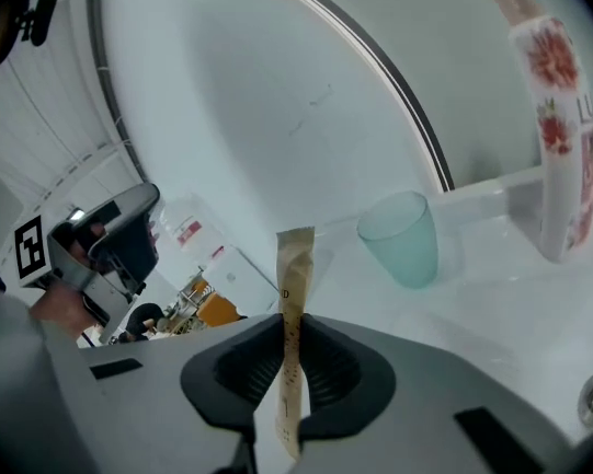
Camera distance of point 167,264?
131.0 inches

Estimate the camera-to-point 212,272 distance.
41.4 inches

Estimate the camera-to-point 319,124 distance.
9.0 inches

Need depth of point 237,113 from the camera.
11.7 inches

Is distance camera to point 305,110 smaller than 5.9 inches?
no

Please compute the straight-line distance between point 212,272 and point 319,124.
43.7 inches

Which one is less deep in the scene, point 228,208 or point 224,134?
point 224,134

